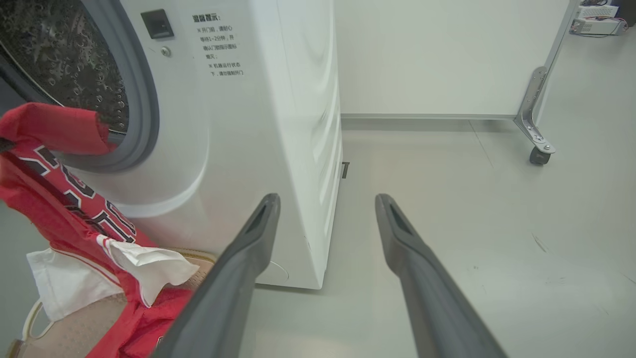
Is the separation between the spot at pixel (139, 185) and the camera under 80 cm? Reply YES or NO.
YES

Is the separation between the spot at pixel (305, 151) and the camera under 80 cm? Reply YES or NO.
YES

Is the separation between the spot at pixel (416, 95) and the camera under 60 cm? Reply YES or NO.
NO

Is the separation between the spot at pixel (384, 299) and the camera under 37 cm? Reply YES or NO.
NO

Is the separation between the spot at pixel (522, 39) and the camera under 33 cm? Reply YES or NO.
NO

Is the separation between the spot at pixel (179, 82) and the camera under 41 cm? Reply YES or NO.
YES

